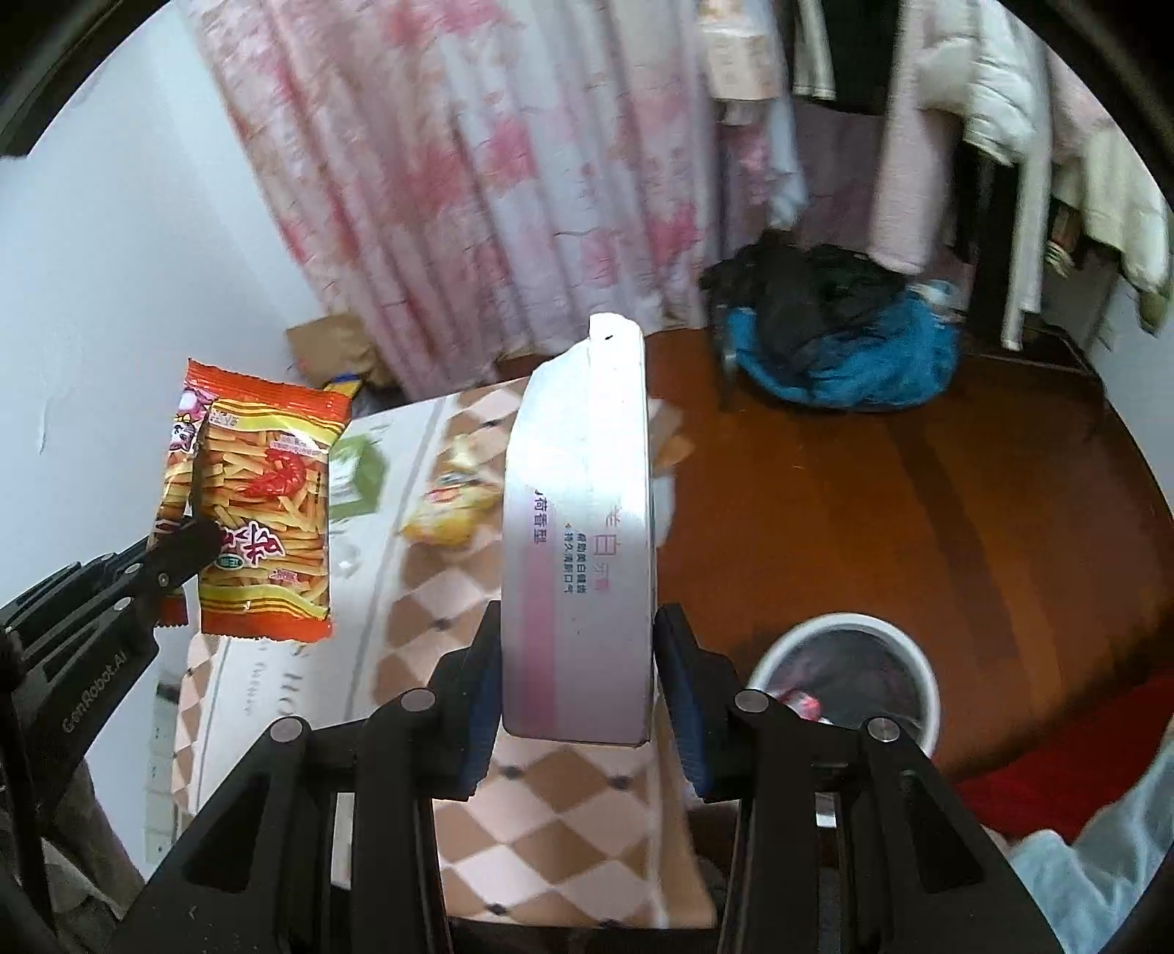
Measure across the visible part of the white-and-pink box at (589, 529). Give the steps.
True size ~ 3.4 cm
Opposite edges: (503, 528), (651, 530)
Size in the image = sqrt((651 - 503)**2 + (530 - 528)**2) = 148 px
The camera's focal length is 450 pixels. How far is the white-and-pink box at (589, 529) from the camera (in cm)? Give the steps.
Distance = focal length * true size / size in the image = 450 * 3.4 / 148 = 10.3 cm
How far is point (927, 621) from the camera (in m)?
0.66
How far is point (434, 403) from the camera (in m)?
0.56
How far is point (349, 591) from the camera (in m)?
0.42
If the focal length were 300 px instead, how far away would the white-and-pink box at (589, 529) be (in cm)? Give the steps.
Distance = focal length * true size / size in the image = 300 * 3.4 / 148 = 6.9 cm
